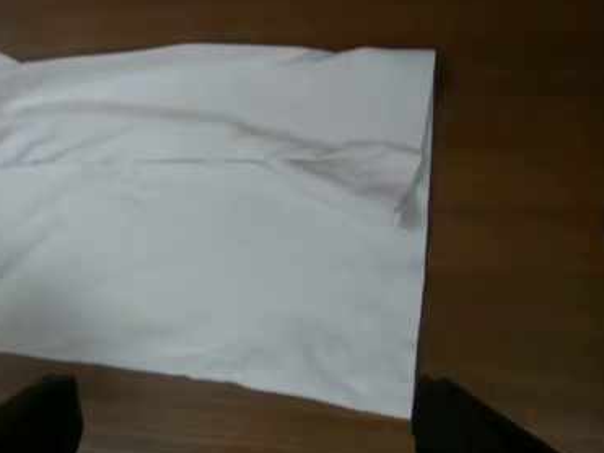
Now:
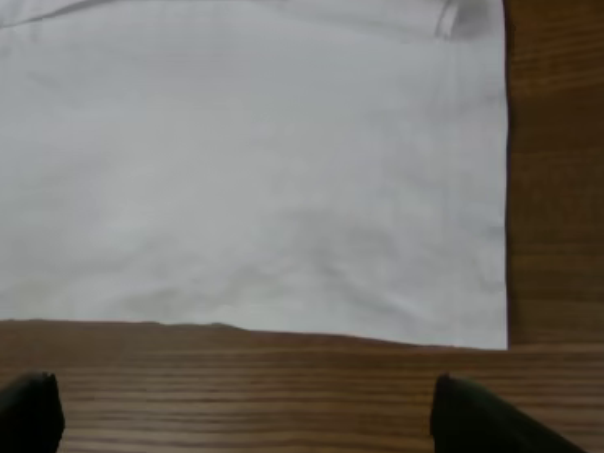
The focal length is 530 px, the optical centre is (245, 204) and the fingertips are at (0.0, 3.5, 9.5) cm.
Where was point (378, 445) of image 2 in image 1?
out of view
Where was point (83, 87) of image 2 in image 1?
[162, 212]
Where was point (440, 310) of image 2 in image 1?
[373, 390]
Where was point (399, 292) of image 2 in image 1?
[349, 376]
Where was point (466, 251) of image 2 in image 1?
[392, 355]
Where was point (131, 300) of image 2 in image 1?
[170, 359]
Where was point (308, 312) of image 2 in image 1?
[291, 380]
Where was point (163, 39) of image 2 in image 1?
[223, 194]
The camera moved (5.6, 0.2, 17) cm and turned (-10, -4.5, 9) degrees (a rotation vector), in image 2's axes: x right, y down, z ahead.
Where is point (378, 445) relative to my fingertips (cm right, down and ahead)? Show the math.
In image 1: out of view, so can't triangulate
Estimated depth ≈ 27.8 cm
Right of the camera = (x - centre x) · depth / focal length = (378 - 245) · 27.8 / 530 = 7.0 cm
Down from the camera = (y - centre y) · depth / focal length = (445 - 204) · 27.8 / 530 = 12.6 cm
From the fingertips = (right, down, depth) - fingertips = (7.0, 12.6, 27.8) - (0.0, 3.5, 9.5) = (7.0, 9.1, 18.3) cm
Is that point where the fingertips would close? no
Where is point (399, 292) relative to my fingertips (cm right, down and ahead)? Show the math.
In image 1: (349, 376)
Lens distortion: small
Corrected for the turn = (349, 376) rotated by (10, 4.5, -9) degrees = (406, 260)
Disparity in y = 260 - 292 = -32 px
Pixels from centre = 260 - 204 = 56 px
Depth = (focal length · move down - pixels from centre · move ahead) / disparity = (530 · 0.2 - 56 · 17) / (-32) = (106 - 952) / (-32) = -846 / (-32) = 26.4 cm
Right of the camera = (x - centre x) · depth / focal length = (399 - 245) · 26.4 / 530 = 7.7 cm
Down from the camera = (y - centre y) · depth / focal length = (292 - 204) · 26.4 / 530 = 4.4 cm
From the fingertips = (right, down, depth) - fingertips = (7.7, 4.4, 26.4) - (0.0, 3.5, 9.5) = (7.7, 0.9, 16.9) cm
Is that point where the fingertips would close? no
